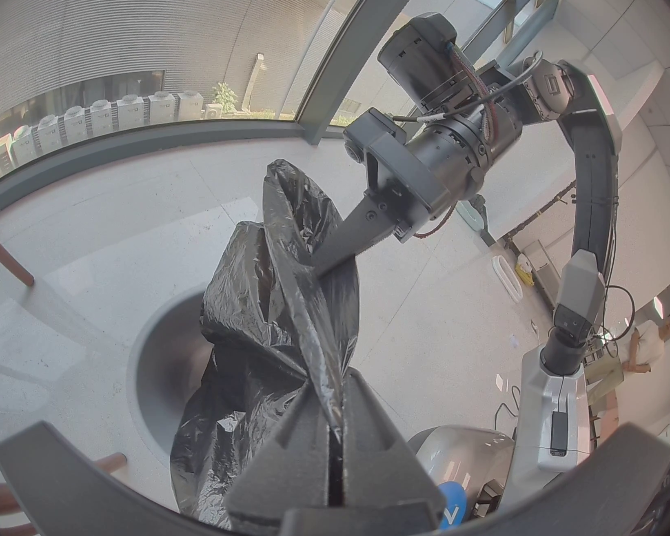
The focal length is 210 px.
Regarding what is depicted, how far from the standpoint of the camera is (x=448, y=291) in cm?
100.1

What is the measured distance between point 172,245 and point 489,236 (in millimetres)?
2439

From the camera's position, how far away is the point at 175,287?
1.369 feet

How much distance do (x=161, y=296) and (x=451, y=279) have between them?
4.068 ft

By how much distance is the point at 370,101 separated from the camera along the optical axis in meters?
1.290

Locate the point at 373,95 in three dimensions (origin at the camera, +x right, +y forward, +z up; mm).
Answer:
(286, 1253, 1252)

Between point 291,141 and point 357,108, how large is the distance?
2.183ft

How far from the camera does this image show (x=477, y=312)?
1.051m

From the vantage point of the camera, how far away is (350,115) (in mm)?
1290

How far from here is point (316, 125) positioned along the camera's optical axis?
95.2 centimetres

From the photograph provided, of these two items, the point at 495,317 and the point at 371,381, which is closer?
the point at 371,381

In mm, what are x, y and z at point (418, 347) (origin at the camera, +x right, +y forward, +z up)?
(298, 701, -284)

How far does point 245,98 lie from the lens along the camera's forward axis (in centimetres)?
69.3

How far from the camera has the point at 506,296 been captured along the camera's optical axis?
1.464 metres

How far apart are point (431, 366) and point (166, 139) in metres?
1.237

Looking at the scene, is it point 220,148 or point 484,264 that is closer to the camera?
point 220,148

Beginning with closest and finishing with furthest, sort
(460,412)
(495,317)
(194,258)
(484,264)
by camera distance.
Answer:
(194,258) < (460,412) < (495,317) < (484,264)

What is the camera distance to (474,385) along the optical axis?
0.733 m

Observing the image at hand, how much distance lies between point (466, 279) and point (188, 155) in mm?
1549

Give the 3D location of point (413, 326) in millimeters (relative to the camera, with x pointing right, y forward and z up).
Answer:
(290, 745, -217)

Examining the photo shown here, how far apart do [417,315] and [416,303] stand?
58 mm

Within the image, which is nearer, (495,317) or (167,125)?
(167,125)

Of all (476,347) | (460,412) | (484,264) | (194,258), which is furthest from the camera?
(484,264)
